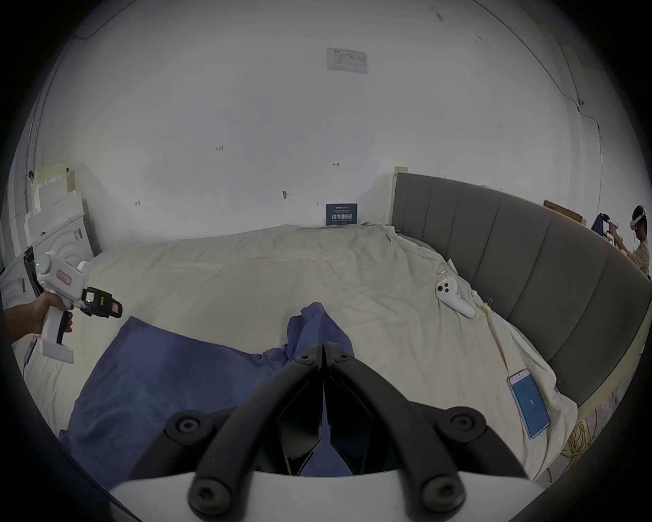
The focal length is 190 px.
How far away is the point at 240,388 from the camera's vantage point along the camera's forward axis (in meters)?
0.248

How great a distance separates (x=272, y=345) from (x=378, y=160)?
40.35 inches

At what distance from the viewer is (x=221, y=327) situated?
36.7 centimetres

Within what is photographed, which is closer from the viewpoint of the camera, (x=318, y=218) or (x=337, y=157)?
(x=337, y=157)

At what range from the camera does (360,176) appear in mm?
981

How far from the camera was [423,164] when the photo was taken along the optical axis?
988 millimetres

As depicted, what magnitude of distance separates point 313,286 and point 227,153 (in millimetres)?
837

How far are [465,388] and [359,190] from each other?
1.001m

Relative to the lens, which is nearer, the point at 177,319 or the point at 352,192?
the point at 177,319

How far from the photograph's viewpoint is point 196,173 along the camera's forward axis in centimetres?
81.4

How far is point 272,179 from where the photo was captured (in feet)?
3.009

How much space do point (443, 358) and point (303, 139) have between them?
103.2 centimetres

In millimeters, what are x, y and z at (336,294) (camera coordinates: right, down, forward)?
(24, 81, 472)

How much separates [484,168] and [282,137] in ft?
4.718

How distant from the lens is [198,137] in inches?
28.66

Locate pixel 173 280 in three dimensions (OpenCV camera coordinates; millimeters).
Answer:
(-512, 64, 512)

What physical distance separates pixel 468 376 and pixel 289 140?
110.4 centimetres

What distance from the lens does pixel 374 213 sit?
1088 mm

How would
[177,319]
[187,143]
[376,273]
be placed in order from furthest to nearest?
[187,143] > [376,273] > [177,319]

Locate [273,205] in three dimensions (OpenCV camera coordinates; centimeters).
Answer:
(-28.3, -29.9, 97.9)

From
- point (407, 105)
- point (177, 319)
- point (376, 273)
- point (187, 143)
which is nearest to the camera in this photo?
point (177, 319)

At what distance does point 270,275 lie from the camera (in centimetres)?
55.4

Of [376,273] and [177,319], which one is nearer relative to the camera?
[177,319]
